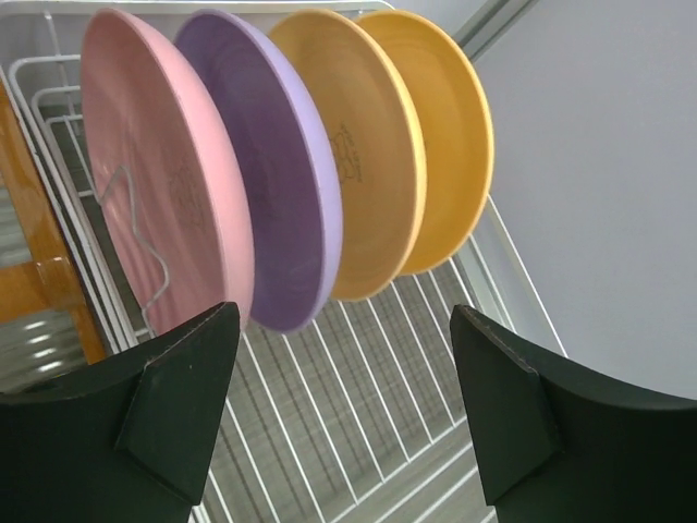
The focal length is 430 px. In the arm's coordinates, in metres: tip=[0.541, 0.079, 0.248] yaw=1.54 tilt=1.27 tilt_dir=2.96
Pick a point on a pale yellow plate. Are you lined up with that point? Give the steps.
Pale yellow plate: pixel (441, 81)
Going straight down, the gripper lands at: (227, 372)
Gap right in the image ≈ 0.096 m
Gap up in the image ≈ 0.186 m
Image right, in the arm's axes = (cos(yaw), sin(yaw)) = (cos(1.54), sin(1.54)) = (0.031, 1.000)
Image up, in the arm's axes = (-sin(yaw), cos(yaw)) = (-1.000, 0.031)
Move = gap right × image right + gap up × image up = 0.096 × (0.031, 1.000) + 0.186 × (-1.000, 0.031) = (-0.183, 0.102) m
Goal = tip + move = (0.541, 0.079) + (-0.183, 0.102) = (0.358, 0.181) m
Length of the move = √((-0.183)² + 0.102²) = 0.210 m
Lined up (within 0.02 m)? 0.210 ≥ 0.02, so no
